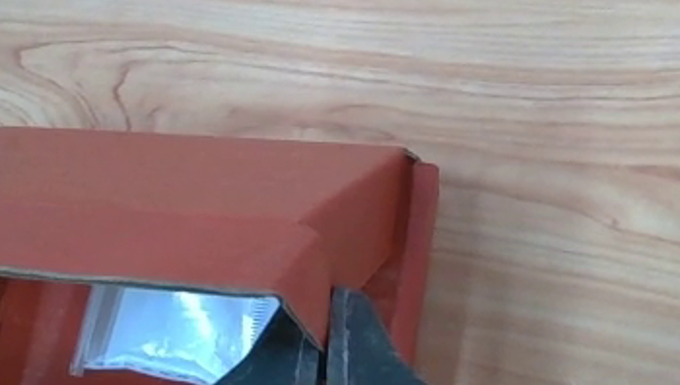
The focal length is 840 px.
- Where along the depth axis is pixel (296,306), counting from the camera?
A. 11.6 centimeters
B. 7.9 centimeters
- A
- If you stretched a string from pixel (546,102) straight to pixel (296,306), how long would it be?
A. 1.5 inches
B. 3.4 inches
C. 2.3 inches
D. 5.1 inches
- D
